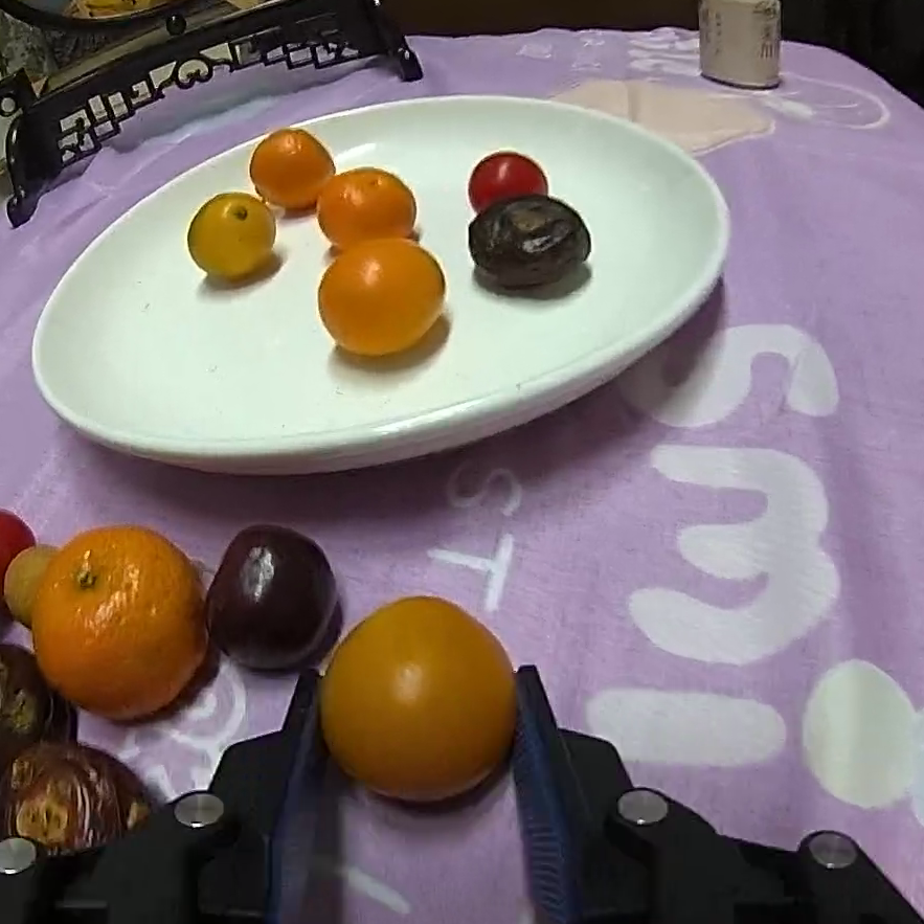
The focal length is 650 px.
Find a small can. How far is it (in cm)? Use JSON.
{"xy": [738, 30], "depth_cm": 32.0}
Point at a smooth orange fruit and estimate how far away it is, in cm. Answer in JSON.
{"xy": [418, 699], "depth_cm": 10.1}
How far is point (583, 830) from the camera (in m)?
0.077
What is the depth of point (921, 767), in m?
0.095
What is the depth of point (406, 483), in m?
0.168
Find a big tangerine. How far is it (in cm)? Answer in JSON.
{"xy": [117, 623], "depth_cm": 12.3}
